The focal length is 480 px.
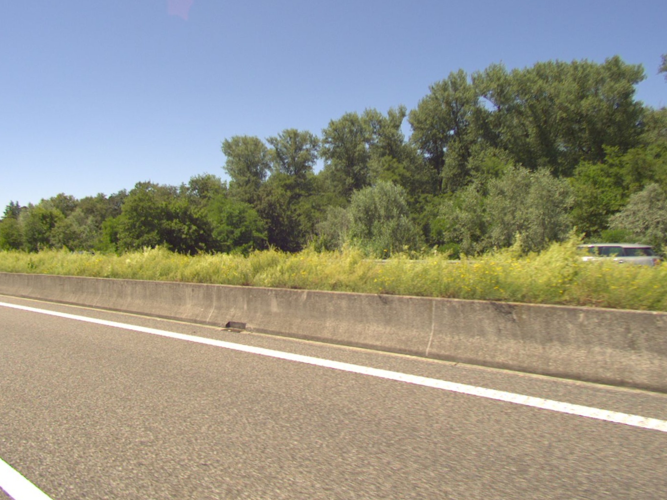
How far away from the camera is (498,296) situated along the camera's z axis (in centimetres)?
676

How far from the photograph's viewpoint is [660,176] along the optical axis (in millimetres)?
61667

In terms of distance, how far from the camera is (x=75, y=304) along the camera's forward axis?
44.4 feet

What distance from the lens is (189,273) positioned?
36.7ft

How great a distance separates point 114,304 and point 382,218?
26.9m

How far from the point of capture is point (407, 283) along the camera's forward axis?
7853 mm

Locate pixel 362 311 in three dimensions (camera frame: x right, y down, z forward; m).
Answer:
(0.45, 0.96, 7.82)

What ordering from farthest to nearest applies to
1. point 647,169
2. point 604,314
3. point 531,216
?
1. point 647,169
2. point 531,216
3. point 604,314

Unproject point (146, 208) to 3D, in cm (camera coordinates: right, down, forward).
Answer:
(-2254, -489, 5651)

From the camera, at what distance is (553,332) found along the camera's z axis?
6.17 metres

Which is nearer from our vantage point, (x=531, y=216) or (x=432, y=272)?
(x=432, y=272)

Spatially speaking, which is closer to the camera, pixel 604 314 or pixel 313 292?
pixel 604 314

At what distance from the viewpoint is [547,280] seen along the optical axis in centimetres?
669

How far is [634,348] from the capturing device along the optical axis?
223 inches

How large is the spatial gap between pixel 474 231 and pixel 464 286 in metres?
39.5

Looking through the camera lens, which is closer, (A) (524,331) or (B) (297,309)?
(A) (524,331)

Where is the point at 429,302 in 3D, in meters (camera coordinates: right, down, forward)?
(1.37, 0.74, 7.11)

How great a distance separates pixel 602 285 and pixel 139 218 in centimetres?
5679

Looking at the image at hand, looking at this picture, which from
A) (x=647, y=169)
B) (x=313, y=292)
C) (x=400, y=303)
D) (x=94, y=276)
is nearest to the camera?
(x=400, y=303)

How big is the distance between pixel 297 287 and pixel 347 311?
130cm

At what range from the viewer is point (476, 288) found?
6997mm

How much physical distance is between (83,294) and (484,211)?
125 feet

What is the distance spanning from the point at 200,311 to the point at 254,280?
1.50 metres
